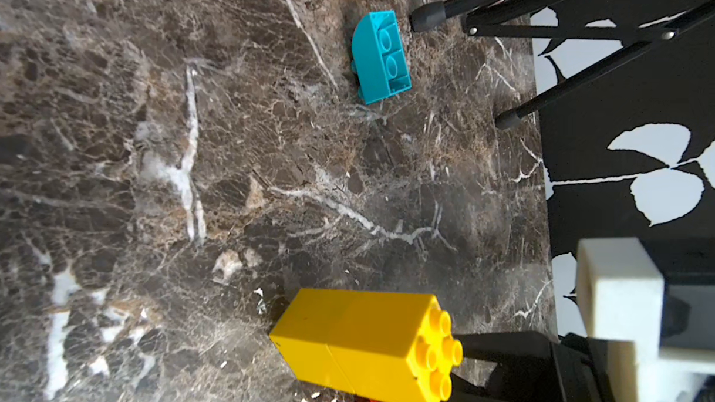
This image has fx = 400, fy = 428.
Guess the length of the yellow lego brick @ (393, 350). Report lengths in cm.
Answer: Around 8.1 centimeters.
how wide is the yellow lego brick @ (393, 350), more than 3 centimeters? Return a boolean.
Answer: True
